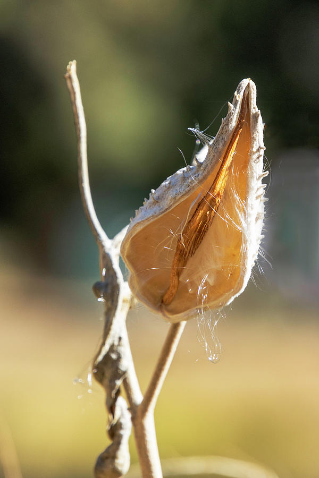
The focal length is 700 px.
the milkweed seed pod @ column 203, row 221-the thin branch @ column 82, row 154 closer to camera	milkweed seed pod
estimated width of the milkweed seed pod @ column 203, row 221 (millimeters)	39
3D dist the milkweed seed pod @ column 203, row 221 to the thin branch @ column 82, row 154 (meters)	0.069
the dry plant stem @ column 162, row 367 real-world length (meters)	0.037
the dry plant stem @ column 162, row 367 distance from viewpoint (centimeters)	25.0
